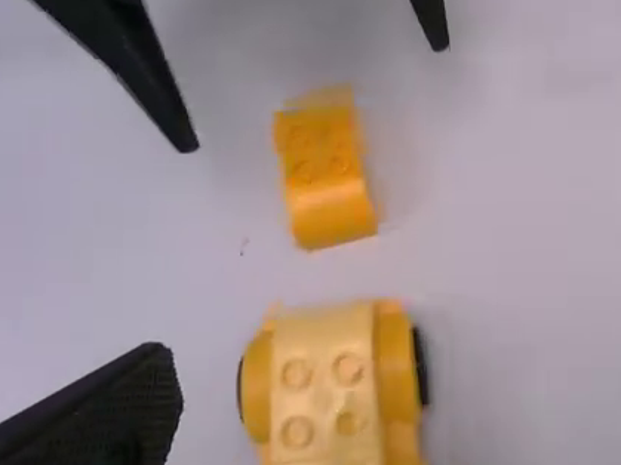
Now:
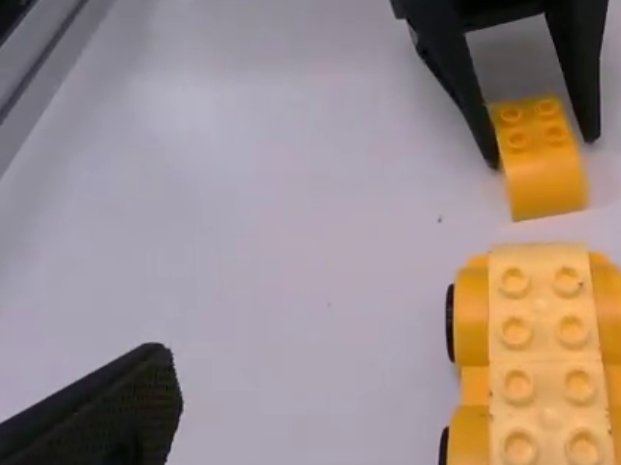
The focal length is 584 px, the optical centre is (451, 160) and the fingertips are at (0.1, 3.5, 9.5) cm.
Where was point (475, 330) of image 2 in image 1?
[262, 408]
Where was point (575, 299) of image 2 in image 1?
[355, 385]
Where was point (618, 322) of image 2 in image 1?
[402, 378]
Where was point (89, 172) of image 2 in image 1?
out of view
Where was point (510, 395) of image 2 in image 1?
out of view
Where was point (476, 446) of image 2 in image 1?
out of view
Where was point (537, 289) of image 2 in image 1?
[317, 377]
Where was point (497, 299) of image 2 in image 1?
[278, 392]
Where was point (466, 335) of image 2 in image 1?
[254, 414]
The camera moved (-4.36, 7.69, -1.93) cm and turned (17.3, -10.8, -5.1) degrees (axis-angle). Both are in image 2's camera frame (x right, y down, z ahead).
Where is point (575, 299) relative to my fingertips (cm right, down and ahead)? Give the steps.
Match in image 1: (355, 385)
Lens distortion: small
Without the rotation = (355, 385) rotated by (-17.3, 10.8, 5.1) degrees = (428, 609)
Disparity in y = 609 - 299 = 310 px
Pixels from centre = 609 - 160 = 449 px
Depth = (focal length · move down - pixels from centre · move ahead) / disparity = (584 · 7.69 - 449 · (-1.93)) / 310 = (4490.96 - (-866.57)) / 310 = 5357.53 / 310 = 17.3 cm
Right of the camera = (x - centre x) · depth / focal length = (575 - 451) · 17.3 / 584 = 3.7 cm
Down from the camera = (y - centre y) · depth / focal length = (299 - 160) · 17.3 / 584 = 4.1 cm
From the fingertips = (right, down, depth) - fingertips = (3.7, 4.1, 17.3) - (0.1, 3.5, 9.5) = (3.6, 0.6, 7.8) cm
Between the fingers? no
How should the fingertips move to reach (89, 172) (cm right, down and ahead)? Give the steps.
Match in image 1: out of view, so can't triangulate
Estimated depth ≈ 29.0 cm
Right of the camera ≈ -18.2 cm
Down from the camera ≈ 0.6 cm
From the fingertips = (right, down, depth) - fingertips = (-18.2, 0.6, 29.0) - (0.1, 3.5, 9.5) = (-18.3, -2.9, 19.5) cm
Between the fingers? no
